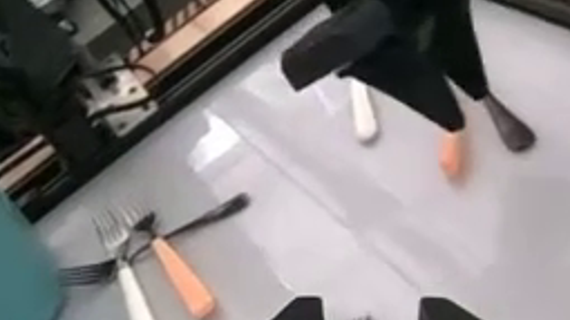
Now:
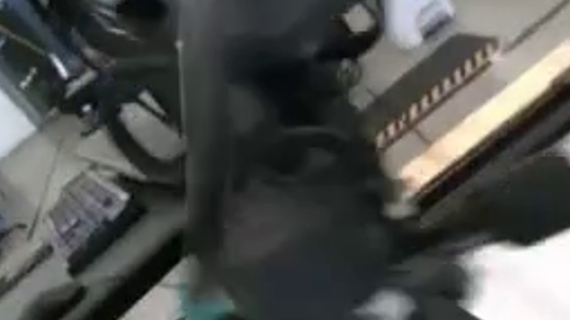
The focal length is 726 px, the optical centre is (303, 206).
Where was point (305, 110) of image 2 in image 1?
moved
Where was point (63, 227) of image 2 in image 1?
out of view
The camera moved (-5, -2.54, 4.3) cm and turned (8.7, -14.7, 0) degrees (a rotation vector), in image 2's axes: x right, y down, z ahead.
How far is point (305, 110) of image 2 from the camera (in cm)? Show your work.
Match in image 1: it moved, so can't triangulate
Depth ≈ 26.7 cm
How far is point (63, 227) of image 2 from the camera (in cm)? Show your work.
Match in image 1: out of view, so can't triangulate
Depth ≈ 132.4 cm
